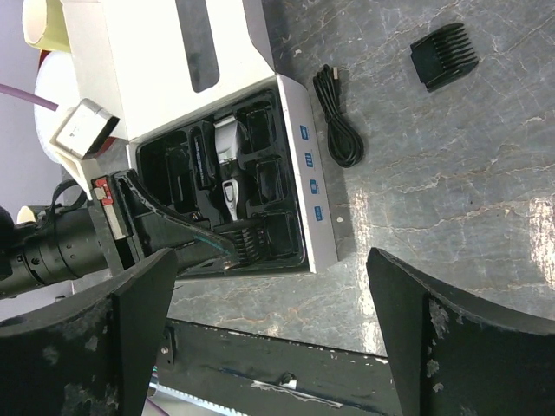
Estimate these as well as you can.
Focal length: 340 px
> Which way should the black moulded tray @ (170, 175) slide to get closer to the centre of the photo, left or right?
right
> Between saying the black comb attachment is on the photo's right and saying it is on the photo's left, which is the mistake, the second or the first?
the second
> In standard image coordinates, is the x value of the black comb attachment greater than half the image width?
yes
